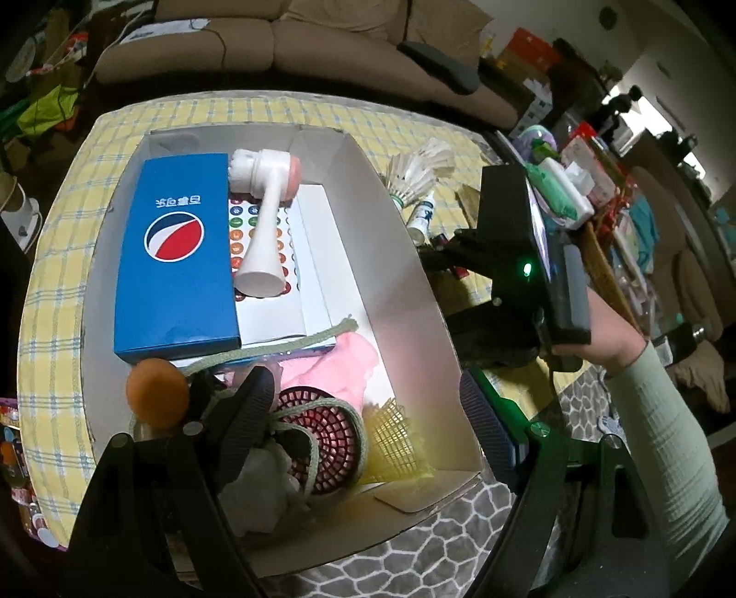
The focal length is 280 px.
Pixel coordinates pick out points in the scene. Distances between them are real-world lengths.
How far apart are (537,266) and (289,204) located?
19.7 cm

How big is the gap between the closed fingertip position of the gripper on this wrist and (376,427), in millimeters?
51

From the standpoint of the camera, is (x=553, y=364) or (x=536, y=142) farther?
(x=536, y=142)

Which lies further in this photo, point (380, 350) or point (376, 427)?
point (380, 350)

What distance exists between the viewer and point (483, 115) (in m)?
1.045

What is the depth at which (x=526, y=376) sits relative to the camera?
0.280 meters

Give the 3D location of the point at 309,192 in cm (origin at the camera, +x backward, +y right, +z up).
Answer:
(-28.1, -5.9, 11.0)

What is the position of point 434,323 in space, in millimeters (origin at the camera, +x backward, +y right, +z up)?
(-179, 44, -17)

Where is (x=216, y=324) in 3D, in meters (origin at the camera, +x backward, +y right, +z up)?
(-0.136, -0.079, -0.015)

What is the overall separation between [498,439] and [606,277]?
0.570 m

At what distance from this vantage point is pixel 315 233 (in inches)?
10.22

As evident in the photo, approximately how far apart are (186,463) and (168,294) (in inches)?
4.34

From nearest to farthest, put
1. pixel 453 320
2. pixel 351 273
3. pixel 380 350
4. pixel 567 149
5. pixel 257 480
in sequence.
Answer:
pixel 257 480
pixel 453 320
pixel 380 350
pixel 351 273
pixel 567 149

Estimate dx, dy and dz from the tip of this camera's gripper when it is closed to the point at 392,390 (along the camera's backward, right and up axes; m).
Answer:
(-0.085, 0.021, -0.039)

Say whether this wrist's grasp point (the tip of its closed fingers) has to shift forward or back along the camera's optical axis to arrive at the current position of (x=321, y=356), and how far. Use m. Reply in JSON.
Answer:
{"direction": "forward", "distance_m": 0.058}

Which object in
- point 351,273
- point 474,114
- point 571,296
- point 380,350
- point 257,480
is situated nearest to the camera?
point 257,480

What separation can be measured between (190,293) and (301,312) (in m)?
0.072

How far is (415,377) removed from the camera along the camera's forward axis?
0.194 m

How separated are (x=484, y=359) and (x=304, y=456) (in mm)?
127

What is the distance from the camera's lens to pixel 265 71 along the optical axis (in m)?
0.626

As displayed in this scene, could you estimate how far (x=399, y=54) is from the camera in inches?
33.36

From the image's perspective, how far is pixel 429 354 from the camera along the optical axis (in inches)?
7.16

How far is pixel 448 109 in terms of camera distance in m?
0.969

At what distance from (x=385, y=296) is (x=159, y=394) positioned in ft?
0.557

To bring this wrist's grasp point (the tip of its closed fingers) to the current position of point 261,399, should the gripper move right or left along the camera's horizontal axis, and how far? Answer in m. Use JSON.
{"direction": "left", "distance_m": 0.038}

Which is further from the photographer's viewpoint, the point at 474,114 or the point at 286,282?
the point at 474,114

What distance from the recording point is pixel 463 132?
0.568 metres
